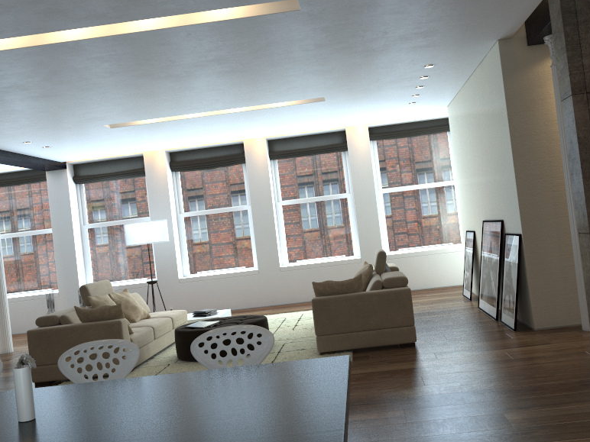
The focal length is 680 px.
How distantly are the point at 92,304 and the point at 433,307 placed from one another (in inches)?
179

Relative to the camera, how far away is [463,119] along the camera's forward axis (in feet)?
31.1

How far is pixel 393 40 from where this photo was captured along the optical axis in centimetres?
647

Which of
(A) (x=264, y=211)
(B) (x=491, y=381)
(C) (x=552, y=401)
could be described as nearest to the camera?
(C) (x=552, y=401)

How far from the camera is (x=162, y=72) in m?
6.71

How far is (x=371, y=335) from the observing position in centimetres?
674

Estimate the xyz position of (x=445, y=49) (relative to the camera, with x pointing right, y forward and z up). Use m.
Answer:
(1.58, 7.02, 1.80)

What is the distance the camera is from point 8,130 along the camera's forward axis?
29.0 ft

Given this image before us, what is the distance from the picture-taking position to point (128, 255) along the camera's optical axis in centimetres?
1270

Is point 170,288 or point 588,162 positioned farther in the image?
point 170,288

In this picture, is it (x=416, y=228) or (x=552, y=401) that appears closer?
(x=552, y=401)

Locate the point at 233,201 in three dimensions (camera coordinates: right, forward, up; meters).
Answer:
(-1.13, 12.56, 0.37)

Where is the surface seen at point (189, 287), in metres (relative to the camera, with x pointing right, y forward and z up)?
(-1.89, 12.25, -1.19)

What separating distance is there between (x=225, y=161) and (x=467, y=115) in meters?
4.89

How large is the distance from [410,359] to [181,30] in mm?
3485

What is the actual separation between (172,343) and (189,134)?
3.53 meters

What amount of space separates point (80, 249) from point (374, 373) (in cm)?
835

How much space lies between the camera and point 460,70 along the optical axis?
26.8 ft

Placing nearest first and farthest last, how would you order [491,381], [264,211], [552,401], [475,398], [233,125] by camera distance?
[552,401] → [475,398] → [491,381] → [233,125] → [264,211]

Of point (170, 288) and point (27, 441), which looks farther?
point (170, 288)

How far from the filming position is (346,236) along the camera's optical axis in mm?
12320

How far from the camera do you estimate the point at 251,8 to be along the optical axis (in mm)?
5303

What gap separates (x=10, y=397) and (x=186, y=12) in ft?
10.4
